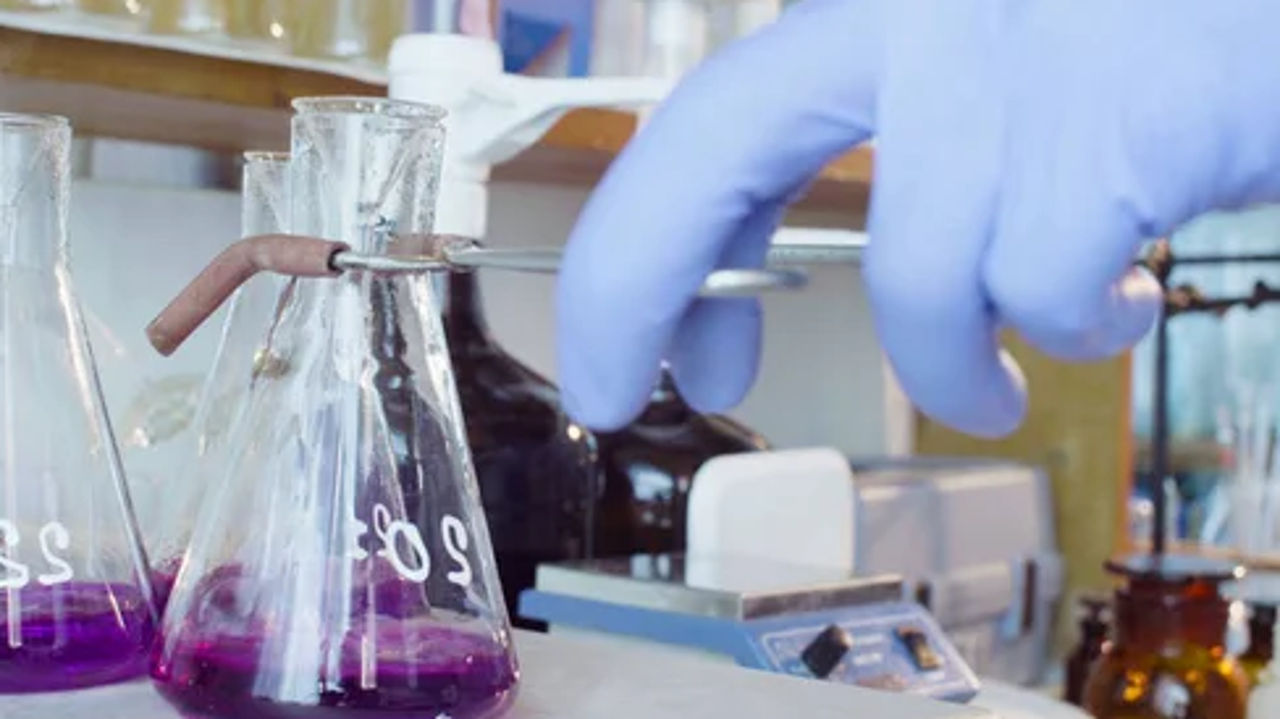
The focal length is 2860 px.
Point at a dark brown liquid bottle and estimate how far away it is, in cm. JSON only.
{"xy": [518, 450], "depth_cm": 98.9}
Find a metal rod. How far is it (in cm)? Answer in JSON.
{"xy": [1160, 410], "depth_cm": 123.0}
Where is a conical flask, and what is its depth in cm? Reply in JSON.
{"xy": [344, 484], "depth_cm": 69.8}
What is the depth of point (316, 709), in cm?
67.3
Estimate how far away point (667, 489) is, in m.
1.034
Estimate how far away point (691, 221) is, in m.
0.670
